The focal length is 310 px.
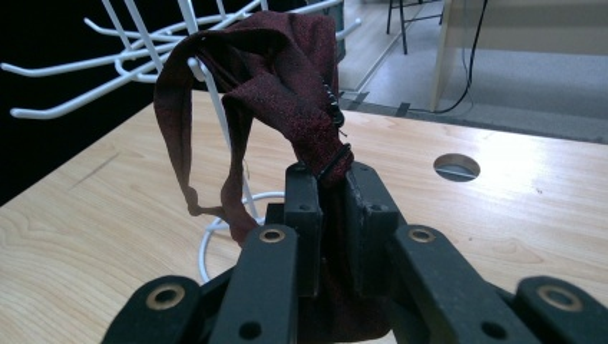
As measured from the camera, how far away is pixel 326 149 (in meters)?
0.097

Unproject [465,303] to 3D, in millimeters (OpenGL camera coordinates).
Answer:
(27, -22, -52)

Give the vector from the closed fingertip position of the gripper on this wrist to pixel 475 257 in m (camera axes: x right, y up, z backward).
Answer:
(0.142, -0.069, -0.160)

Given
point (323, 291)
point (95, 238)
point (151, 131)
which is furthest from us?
point (151, 131)

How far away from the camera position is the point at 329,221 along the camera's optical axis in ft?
0.318

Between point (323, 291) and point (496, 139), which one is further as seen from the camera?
point (496, 139)

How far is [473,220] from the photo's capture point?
30.0 centimetres

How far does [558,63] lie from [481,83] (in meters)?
0.447

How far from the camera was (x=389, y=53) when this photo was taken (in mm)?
2090

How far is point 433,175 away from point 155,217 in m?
0.324

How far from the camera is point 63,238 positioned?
1.204 ft

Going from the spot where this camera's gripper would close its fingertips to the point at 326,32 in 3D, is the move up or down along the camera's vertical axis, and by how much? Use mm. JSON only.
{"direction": "up", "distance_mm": 62}

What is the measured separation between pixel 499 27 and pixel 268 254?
1.878m

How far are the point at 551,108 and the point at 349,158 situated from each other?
176.8cm

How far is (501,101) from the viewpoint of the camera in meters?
1.538

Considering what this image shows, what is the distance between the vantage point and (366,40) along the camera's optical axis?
2319 millimetres

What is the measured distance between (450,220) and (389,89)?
61.86 inches

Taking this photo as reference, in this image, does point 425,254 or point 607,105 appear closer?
point 425,254

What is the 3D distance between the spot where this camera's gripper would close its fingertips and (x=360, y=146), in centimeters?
29.4

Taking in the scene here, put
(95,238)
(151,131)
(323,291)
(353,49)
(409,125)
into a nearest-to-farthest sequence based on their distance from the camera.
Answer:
1. (323,291)
2. (95,238)
3. (409,125)
4. (151,131)
5. (353,49)

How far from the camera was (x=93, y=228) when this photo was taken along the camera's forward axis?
37.1 centimetres

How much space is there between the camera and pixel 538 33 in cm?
146.4

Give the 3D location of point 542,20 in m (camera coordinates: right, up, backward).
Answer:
(1.102, 0.695, -1.425)

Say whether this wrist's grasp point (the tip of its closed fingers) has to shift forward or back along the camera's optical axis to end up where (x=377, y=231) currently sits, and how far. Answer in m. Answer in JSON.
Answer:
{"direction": "back", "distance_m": 0.035}

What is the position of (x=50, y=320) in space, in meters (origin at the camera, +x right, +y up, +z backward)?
(-0.236, -0.139, -0.290)

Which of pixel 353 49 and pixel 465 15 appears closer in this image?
pixel 465 15

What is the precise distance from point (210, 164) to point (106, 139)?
0.238 m
